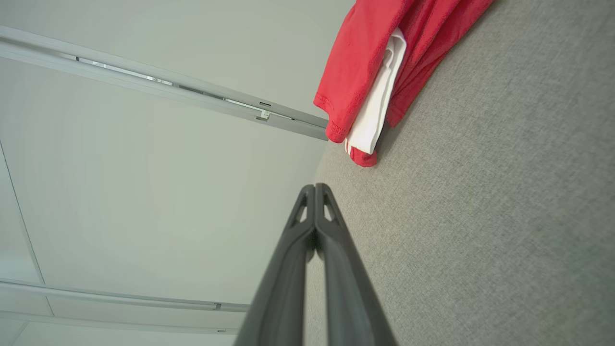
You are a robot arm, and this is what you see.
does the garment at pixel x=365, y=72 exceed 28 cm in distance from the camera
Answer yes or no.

No

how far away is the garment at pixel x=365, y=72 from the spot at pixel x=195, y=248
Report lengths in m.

About 0.955 m.

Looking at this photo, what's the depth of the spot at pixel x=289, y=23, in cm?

62.5 cm, roughly.

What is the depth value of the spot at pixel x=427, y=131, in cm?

Estimated at 18.4 cm.

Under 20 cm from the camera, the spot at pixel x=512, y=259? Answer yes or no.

Yes

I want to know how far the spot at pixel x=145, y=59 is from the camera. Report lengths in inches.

Somewhere near 23.8 in.

